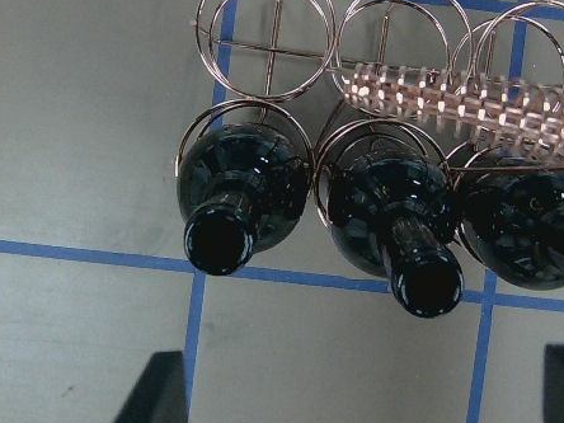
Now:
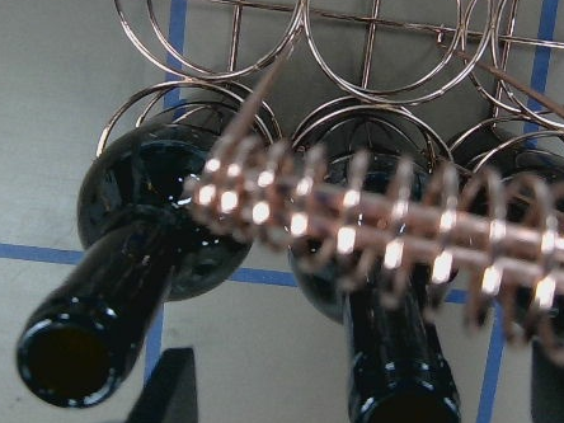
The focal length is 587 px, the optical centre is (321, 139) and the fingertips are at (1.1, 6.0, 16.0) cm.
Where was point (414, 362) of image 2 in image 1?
[432, 249]
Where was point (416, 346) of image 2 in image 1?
[431, 242]
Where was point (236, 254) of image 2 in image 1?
[288, 224]
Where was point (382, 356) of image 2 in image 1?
[409, 250]
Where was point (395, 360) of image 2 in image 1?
[418, 247]
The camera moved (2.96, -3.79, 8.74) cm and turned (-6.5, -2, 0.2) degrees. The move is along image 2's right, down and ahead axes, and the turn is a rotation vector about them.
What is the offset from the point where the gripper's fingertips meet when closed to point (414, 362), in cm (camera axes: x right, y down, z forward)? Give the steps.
Same point in image 1: (432, 249)
Lens distortion: small
With the camera's turn undone = (432, 249) rotated by (6.5, 2, -0.2) degrees = (452, 181)
Disparity in y = 181 − 362 = -181 px
Pixels from centre = 181 − 139 = 42 px
Depth = (focal length × move down − pixels from centre × move ahead) ÷ disparity = (587 × (-3.79) − 42 × 8.74) ÷ (-181) = (-2224.73 − 367.08) ÷ (-181) = -2591.81 ÷ (-181) = 14.3 cm
Right of the camera = (x − centre x) × depth ÷ focal length = (414 − 321) × 14.3 ÷ 587 = 2.3 cm
Down from the camera = (y − centre y) × depth ÷ focal length = (362 − 139) × 14.3 ÷ 587 = 5.4 cm
From the fingertips = (right, down, depth) − fingertips = (2.3, 5.4, 14.3) − (1.1, 6.0, 16.0) = (1.2, -0.6, -1.7) cm
Between the fingers? yes
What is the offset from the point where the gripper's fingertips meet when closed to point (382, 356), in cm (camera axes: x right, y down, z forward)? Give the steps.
Same point in image 1: (409, 250)
Lens distortion: small
With the camera's turn undone = (409, 250) rotated by (6.5, 2, -0.2) degrees = (429, 182)
Disparity in y = 182 − 356 = -174 px
Pixels from centre = 182 − 139 = 43 px
Depth = (focal length × move down − pixels from centre × move ahead) ÷ disparity = (587 × (-3.79) − 43 × 8.74) ÷ (-174) = (-2224.73 − 375.82) ÷ (-174) = -2600.55 ÷ (-174) = 14.9 cm
Right of the camera = (x − centre x) × depth ÷ focal length = (382 − 321) × 14.9 ÷ 587 = 1.5 cm
Down from the camera = (y − centre y) × depth ÷ focal length = (356 − 139) × 14.9 ÷ 587 = 5.5 cm
From the fingertips = (right, down, depth) − fingertips = (1.5, 5.5, 14.9) − (1.1, 6.0, 16.0) = (0.4, -0.5, -1.1) cm
Between the fingers? yes
